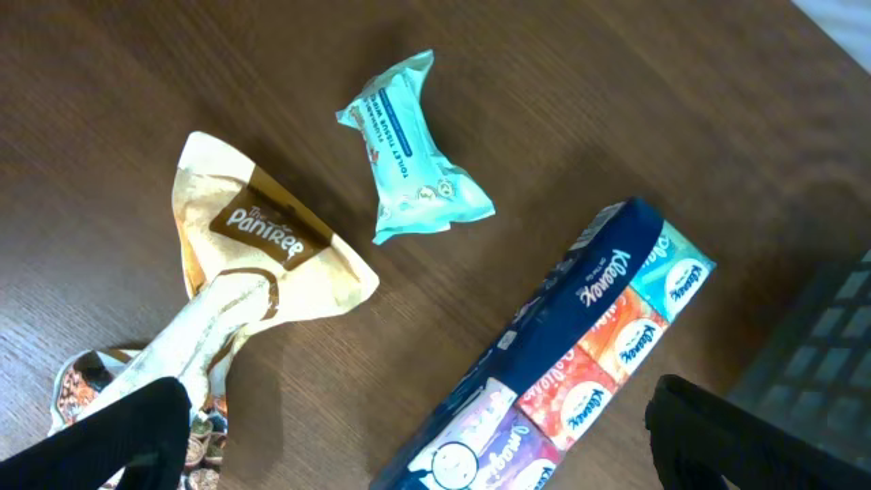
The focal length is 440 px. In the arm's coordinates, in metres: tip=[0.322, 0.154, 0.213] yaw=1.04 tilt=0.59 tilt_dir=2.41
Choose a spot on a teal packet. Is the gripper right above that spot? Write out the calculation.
Teal packet: pixel (430, 196)
Going straight down, the gripper lands at: (391, 330)
Gap right in the image ~ 0.021 m
Gap up in the image ~ 0.088 m
Image right, in the arm's axes = (cos(yaw), sin(yaw)) = (cos(1.04), sin(1.04)) = (0.506, 0.862)
Image up, in the arm's axes = (-sin(yaw), cos(yaw)) = (-0.862, 0.506)
Move = gap right * image right + gap up * image up = 0.021 * (0.506, 0.862) + 0.088 * (-0.862, 0.506) = (-0.065, 0.063) m
Target = tip + move = (0.322, 0.154) + (-0.065, 0.063) = (0.257, 0.217) m
Distance to move = sqrt((-0.065)**2 + 0.063**2) = 0.091 m
Lined up (within 0.02 m)? 0.091 >= 0.02, so no
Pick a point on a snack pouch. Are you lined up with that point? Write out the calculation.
Snack pouch: pixel (274, 271)
Going straight down, the gripper lands at: (391, 330)
Gap right in the image ~ -0.075 m
Gap up in the image ~ 0.038 m
Image right, in the arm's axes = (cos(yaw), sin(yaw)) = (cos(1.04), sin(1.04)) = (0.506, 0.862)
Image up, in the arm's axes = (-sin(yaw), cos(yaw)) = (-0.862, 0.506)
Move = gap right * image right + gap up * image up = -0.075 * (0.506, 0.862) + 0.038 * (-0.862, 0.506) = (-0.071, -0.045) m
Target = tip + move = (0.322, 0.154) + (-0.071, -0.045) = (0.251, 0.109) m
Distance to move = sqrt((-0.071)**2 + (-0.045)**2) = 0.084 m
Lined up (within 0.02 m)? 0.084 >= 0.02, so no
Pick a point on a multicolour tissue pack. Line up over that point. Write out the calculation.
Multicolour tissue pack: pixel (527, 400)
Going straight down, the gripper lands at: (391, 330)
Gap right in the image ~ 0.080 m
Gap up in the image ~ -0.038 m
Image right, in the arm's axes = (cos(yaw), sin(yaw)) = (cos(1.04), sin(1.04)) = (0.506, 0.862)
Image up, in the arm's axes = (-sin(yaw), cos(yaw)) = (-0.862, 0.506)
Move = gap right * image right + gap up * image up = 0.080 * (0.506, 0.862) + (-0.038) * (-0.862, 0.506) = (0.073, 0.050) m
Target = tip + move = (0.322, 0.154) + (0.073, 0.050) = (0.395, 0.204) m
Distance to move = sqrt(0.073**2 + 0.050**2) = 0.088 m
Lined up already (within 0.02 m)? 0.088 >= 0.02, so no
